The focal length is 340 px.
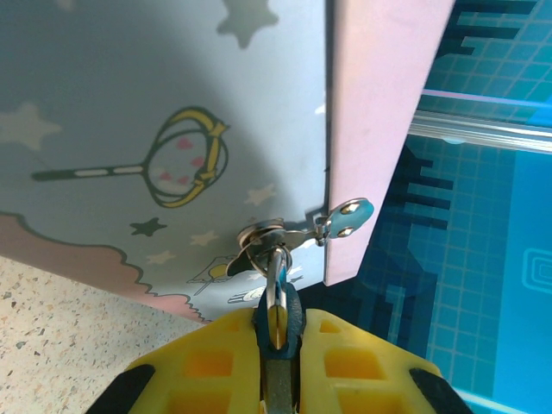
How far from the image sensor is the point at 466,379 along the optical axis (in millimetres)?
578

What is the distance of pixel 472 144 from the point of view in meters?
0.70

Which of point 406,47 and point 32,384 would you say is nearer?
point 406,47

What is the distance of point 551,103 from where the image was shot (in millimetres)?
587

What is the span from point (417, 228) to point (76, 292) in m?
0.63

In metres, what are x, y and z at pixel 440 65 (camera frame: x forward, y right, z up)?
(0.579, 0.286, 0.246)

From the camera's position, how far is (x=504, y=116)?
0.65 metres

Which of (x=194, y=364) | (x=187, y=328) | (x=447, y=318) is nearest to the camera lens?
(x=194, y=364)

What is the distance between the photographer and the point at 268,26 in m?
0.03

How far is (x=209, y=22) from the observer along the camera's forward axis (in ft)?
0.11

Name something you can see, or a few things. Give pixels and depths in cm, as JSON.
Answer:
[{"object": "small dark padlock", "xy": [276, 301], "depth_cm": 7.0}, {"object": "hasp", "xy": [345, 217], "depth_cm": 7.8}, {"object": "tiny dark-blue padlock", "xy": [278, 318], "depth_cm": 7.0}, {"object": "cartoon-printed tin", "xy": [130, 103], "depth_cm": 3.8}]

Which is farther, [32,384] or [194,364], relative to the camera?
[32,384]

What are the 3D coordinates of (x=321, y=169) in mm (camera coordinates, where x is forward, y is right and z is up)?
(59, 8, 6)

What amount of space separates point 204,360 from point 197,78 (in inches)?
2.27

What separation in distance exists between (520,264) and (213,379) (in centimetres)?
73.1

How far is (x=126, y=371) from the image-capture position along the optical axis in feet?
0.20

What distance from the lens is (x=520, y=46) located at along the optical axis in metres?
0.50

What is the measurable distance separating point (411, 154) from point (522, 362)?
0.43 metres
